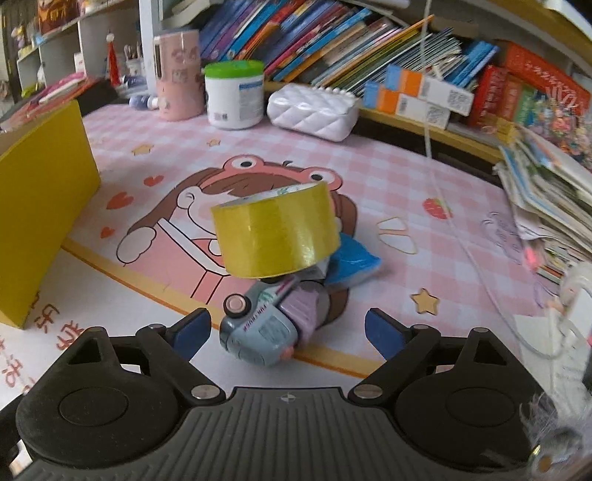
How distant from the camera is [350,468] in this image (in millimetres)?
35

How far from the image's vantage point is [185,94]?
0.40 metres

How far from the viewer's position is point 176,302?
18.7cm

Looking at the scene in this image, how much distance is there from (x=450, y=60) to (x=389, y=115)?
16.4 centimetres

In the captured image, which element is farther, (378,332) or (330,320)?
(330,320)

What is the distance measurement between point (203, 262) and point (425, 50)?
0.47 meters

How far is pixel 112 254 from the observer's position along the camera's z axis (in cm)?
21.3

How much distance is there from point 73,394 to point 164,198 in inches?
9.99

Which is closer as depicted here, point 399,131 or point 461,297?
point 461,297

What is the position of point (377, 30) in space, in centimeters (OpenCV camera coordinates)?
(15.6, -36.9, 34.7)

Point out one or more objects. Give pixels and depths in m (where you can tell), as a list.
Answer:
- toy truck (258, 329): 0.139 m
- thin white cord (429, 122)
- box (40, 207)
- blue packet (355, 262): 0.193 m

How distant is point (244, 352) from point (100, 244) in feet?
0.61

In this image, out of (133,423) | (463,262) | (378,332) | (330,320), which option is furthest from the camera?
(463,262)

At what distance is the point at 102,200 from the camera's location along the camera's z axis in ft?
0.87

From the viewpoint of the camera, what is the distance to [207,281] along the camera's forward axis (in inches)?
7.95

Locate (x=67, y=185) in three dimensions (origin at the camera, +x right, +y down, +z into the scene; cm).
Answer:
(-23.0, -6.4, 21.9)

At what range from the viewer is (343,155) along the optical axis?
13.68 inches

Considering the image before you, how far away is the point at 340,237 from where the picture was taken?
8.09 inches
